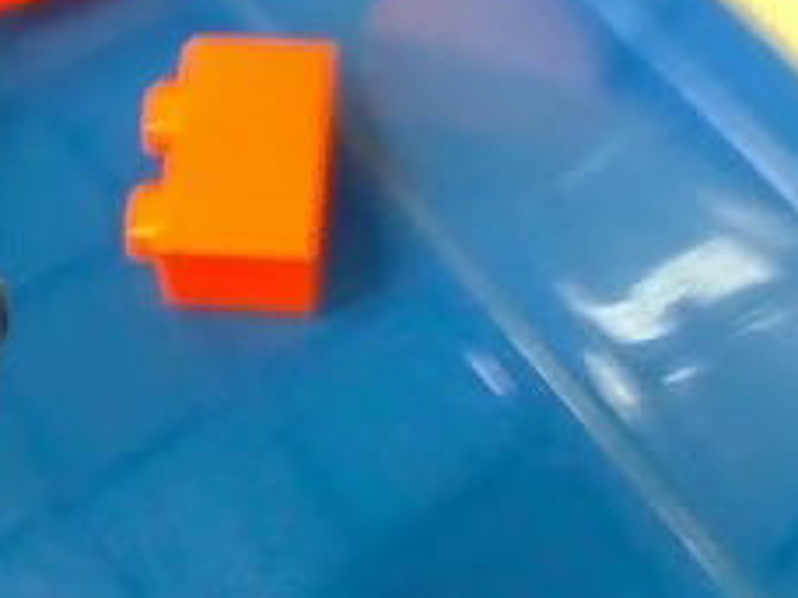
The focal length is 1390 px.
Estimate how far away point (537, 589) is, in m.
0.152
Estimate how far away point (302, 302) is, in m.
0.169
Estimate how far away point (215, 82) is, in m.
0.173
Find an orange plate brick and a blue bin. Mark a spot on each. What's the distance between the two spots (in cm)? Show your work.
Orange plate brick: at (229, 229), depth ≈ 16.4 cm
Blue bin: at (649, 473), depth ≈ 15.7 cm
Gap in the image plane ≈ 5.5 cm
Depth gap = 16.4 - 15.7 = 0.7 cm
Total distance = √(gap in the image plane² + depth gap²) = √(5.5² + 0.7²) = 5.5 cm
